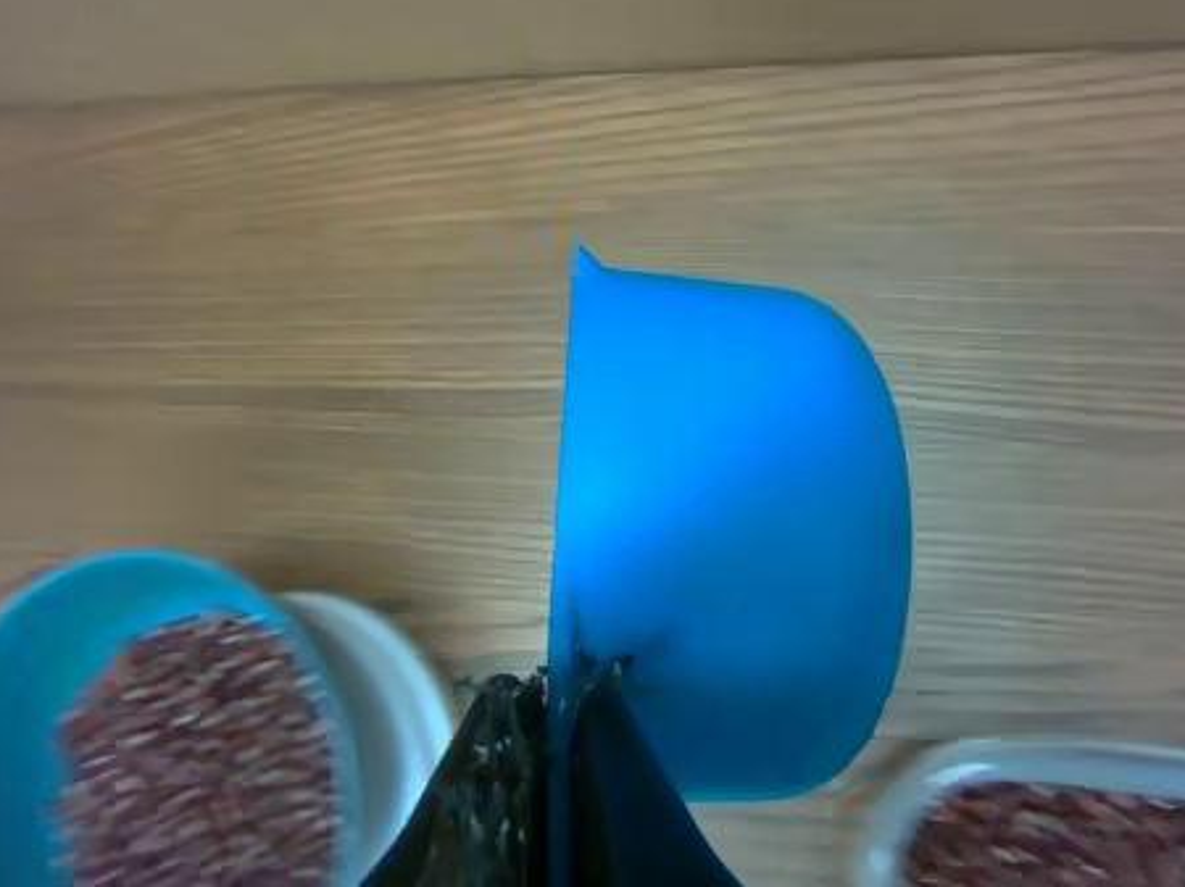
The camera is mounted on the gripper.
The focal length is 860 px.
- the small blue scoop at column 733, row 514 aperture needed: 0.04 m
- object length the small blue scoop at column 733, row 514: 0.07 m
